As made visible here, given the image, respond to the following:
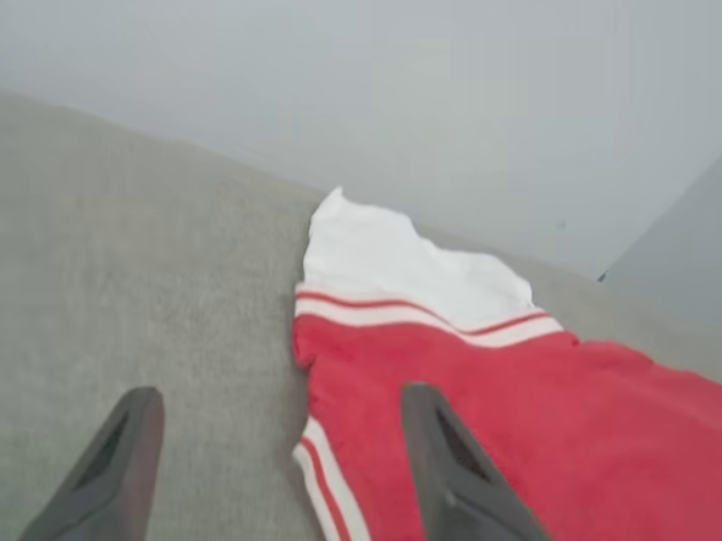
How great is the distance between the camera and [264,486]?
19.2 centimetres

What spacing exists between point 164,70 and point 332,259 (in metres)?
0.280

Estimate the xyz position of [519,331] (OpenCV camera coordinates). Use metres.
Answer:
(0.081, 0.031, 0.316)

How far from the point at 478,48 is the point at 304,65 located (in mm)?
148

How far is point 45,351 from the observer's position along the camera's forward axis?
194mm

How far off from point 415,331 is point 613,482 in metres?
0.105

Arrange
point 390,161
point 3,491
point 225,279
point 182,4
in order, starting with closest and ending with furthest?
1. point 3,491
2. point 225,279
3. point 182,4
4. point 390,161

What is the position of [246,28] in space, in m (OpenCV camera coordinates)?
(-0.091, -0.192, 0.475)

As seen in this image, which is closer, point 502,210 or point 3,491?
point 3,491

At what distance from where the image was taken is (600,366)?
32.2 cm

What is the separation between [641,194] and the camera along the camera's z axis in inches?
26.67

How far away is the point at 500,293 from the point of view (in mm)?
339

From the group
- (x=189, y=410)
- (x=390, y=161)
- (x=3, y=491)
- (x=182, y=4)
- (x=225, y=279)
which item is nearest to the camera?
(x=3, y=491)

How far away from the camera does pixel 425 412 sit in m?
0.093

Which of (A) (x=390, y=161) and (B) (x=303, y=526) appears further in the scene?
(A) (x=390, y=161)

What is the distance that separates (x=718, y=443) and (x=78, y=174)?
1.139 feet

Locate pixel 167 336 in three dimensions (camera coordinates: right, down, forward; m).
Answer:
(-0.074, 0.025, 0.221)

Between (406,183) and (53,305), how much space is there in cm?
43.8

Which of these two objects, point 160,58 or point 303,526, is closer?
point 303,526

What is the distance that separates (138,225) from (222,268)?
44 millimetres

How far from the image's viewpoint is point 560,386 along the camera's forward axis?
0.975ft

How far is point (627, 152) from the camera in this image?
2.078 ft

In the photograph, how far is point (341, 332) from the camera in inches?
9.91
